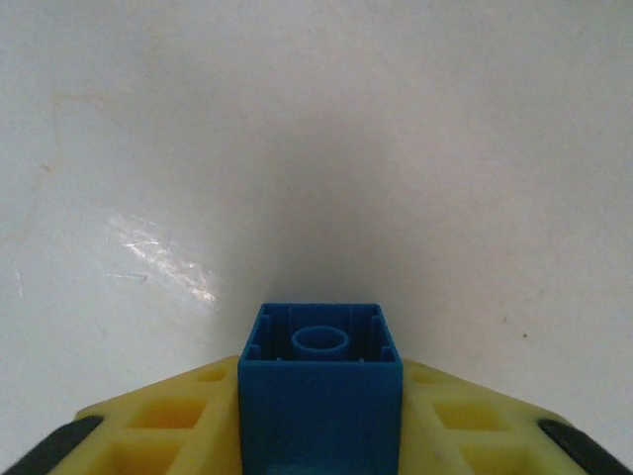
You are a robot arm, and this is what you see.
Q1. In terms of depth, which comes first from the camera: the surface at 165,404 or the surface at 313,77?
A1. the surface at 165,404

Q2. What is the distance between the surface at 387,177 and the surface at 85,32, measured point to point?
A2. around 3.2 inches

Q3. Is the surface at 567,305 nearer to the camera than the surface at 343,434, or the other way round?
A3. the surface at 343,434

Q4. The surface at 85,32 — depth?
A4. around 3.6 inches

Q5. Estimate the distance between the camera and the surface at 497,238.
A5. around 3.9 inches

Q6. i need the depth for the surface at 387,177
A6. around 3.8 inches

